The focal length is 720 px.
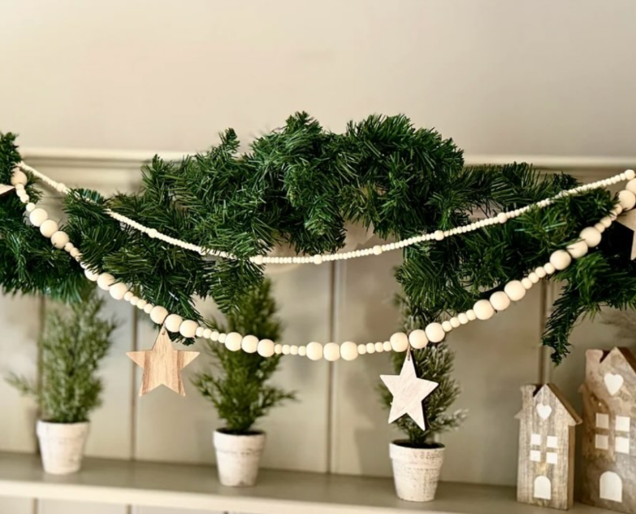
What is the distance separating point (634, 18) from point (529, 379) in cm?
47

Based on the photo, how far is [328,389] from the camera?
925 millimetres

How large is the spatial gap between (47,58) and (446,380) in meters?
0.68

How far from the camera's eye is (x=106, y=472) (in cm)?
89

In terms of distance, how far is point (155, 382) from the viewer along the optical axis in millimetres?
747

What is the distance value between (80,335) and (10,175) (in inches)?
8.9

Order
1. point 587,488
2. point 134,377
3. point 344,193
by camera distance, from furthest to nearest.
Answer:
1. point 134,377
2. point 587,488
3. point 344,193

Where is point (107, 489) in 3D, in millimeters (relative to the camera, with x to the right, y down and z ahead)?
(-241, 265, 829)

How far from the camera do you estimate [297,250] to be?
757mm

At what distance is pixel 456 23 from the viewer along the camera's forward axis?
93 centimetres

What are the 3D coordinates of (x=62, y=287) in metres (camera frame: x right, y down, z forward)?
(-0.29, 0.03, 0.83)

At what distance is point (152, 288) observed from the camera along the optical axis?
75cm

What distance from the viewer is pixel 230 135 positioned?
2.41 feet

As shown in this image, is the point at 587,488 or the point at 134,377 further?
the point at 134,377

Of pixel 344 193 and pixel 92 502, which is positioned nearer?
pixel 344 193

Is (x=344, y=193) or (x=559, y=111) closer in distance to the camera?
(x=344, y=193)

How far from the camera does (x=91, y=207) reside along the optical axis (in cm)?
76

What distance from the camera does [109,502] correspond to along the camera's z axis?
824mm

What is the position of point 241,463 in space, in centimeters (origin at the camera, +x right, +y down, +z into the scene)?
(-9, 24, 85)

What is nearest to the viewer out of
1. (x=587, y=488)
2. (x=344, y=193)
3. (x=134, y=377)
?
(x=344, y=193)

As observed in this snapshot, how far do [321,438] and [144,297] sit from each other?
0.31 metres

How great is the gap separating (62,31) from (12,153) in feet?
0.89

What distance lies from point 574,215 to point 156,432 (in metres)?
0.60
